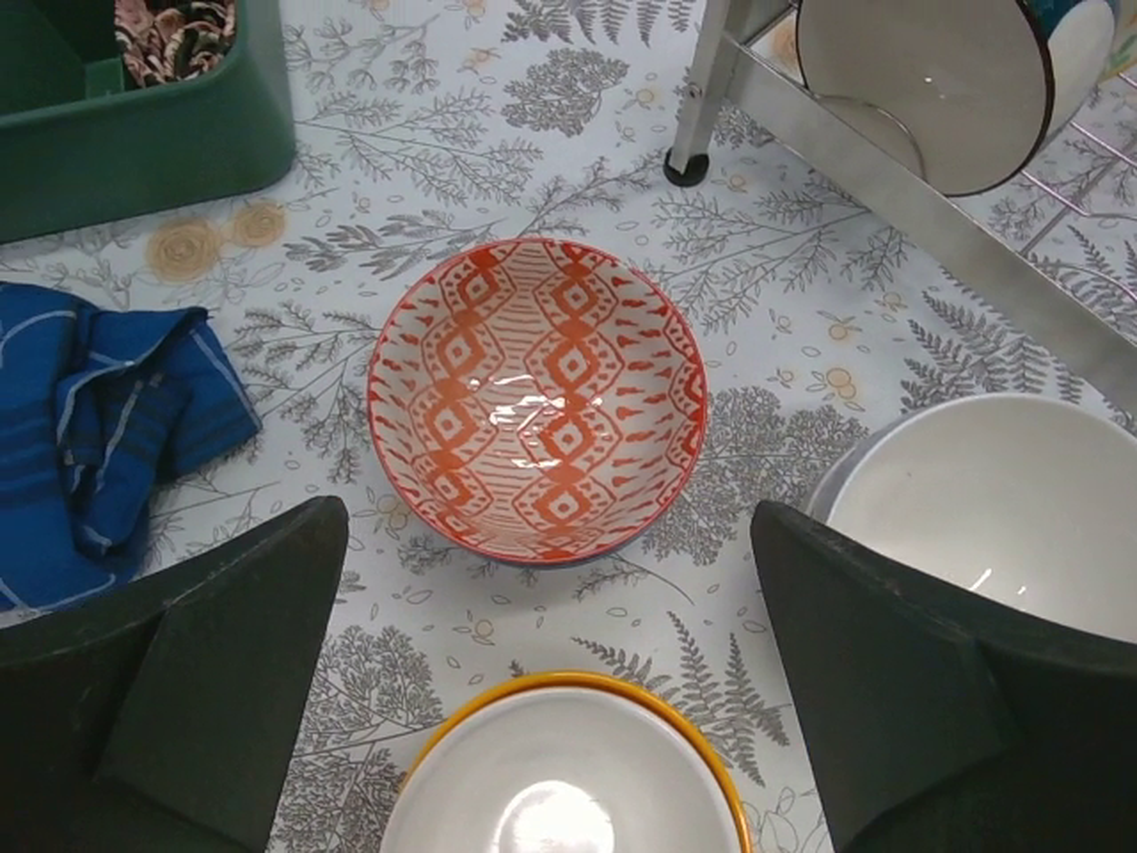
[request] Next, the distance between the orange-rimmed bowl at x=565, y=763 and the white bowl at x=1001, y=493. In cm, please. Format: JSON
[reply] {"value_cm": 19.3}
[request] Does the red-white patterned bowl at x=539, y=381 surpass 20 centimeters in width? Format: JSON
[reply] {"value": false}
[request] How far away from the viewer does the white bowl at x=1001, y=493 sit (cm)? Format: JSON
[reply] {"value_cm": 26.0}
